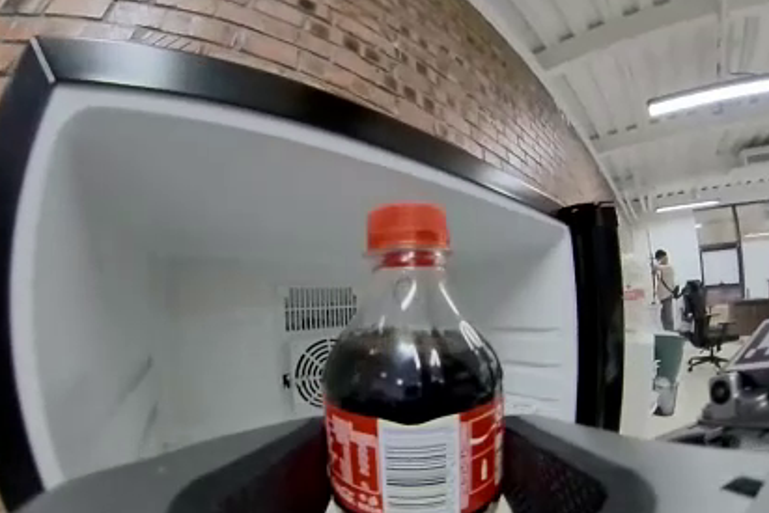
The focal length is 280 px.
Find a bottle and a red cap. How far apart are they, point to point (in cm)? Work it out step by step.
Bottle: at (413, 383), depth ~ 8.3 cm
Red cap: at (400, 224), depth ~ 9.6 cm
Difference in the image plane ~ 5.1 cm
Depth difference = 9.6 - 8.3 = 1.3 cm
Distance = sqrt(difference in the image plane**2 + depth difference**2) = sqrt(5.1**2 + 1.3**2) = 5.3 cm
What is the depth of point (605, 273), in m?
0.266
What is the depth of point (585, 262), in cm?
28.0
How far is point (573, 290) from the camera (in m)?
0.288
